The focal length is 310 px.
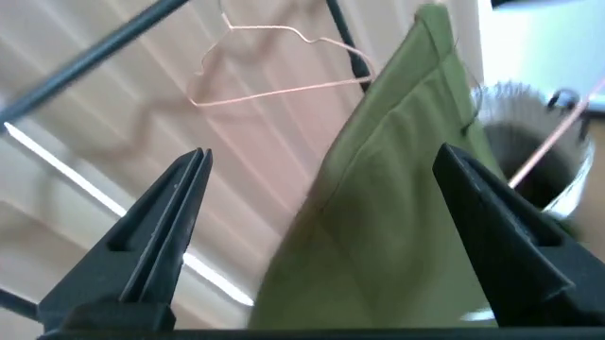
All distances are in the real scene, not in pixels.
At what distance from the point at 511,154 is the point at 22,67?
1.308 meters

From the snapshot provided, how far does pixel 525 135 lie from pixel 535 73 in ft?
1.525

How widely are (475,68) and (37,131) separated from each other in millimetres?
1474

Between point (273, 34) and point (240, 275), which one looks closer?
point (273, 34)

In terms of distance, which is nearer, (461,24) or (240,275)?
(240,275)

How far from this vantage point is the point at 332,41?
2.557 ft

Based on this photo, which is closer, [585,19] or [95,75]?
[95,75]

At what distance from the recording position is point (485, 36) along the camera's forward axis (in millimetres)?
1246

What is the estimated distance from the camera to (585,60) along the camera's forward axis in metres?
1.079

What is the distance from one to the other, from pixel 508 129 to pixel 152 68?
105.4cm

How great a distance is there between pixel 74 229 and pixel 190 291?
13.23 inches

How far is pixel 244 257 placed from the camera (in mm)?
921

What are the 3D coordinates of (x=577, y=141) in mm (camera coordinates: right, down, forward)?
(650, -71, 713)

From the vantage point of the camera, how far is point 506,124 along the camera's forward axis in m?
0.998

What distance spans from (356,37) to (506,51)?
79.1 centimetres

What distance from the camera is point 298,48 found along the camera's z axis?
78.6 cm

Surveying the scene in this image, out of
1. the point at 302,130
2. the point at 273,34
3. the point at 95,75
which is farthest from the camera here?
the point at 302,130

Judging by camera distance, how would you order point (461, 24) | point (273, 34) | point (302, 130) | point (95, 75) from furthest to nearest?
1. point (461, 24)
2. point (302, 130)
3. point (273, 34)
4. point (95, 75)

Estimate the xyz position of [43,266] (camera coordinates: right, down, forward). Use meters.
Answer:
(-0.510, 0.191, 0.614)

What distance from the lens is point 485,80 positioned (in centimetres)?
138.0

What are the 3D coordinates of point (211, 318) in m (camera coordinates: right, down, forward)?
(-0.272, 0.459, 0.957)

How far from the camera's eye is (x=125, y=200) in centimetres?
63.3

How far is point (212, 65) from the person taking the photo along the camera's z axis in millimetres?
675
